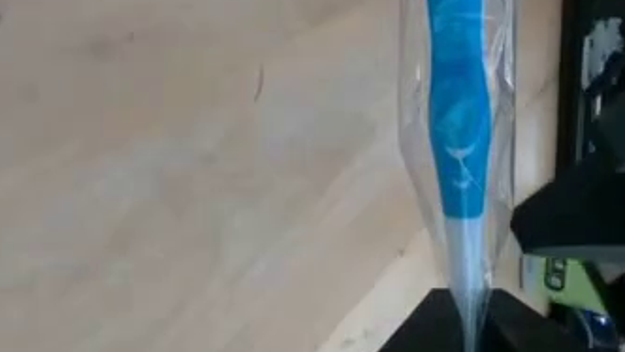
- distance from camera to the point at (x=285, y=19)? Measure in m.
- 0.23 m.
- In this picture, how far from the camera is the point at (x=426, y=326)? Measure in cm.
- 8 cm.
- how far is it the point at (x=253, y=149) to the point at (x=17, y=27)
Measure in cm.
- 9 cm.
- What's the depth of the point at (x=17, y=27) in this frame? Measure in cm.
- 16 cm.
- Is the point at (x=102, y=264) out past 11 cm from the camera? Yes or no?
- Yes.
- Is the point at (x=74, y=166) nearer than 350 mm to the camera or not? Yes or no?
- Yes.
